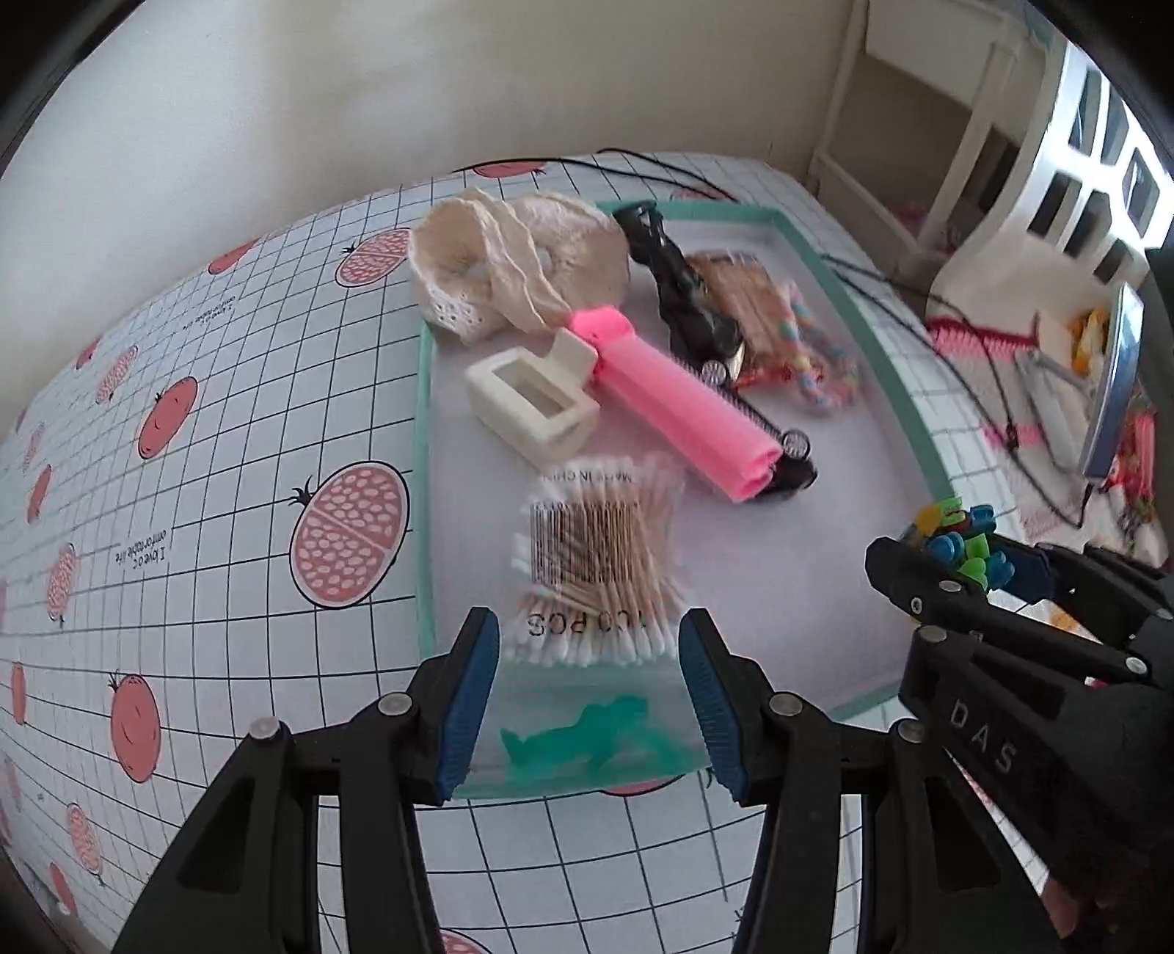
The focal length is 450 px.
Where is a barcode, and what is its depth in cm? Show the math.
Location: (585, 544)
Edges: (531, 544), (642, 543)
Apparent size = √((642 - 531)² + (544 - 543)²) = 111 px
True size ≈ 3.6 cm
Distance = focal length · true size / apparent size = 450 · 3.6 / 111 = 14.6 cm
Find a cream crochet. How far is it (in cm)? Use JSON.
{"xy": [478, 227], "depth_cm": 17.1}
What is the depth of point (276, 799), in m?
0.048
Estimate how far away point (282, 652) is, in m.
0.162
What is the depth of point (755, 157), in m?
0.387
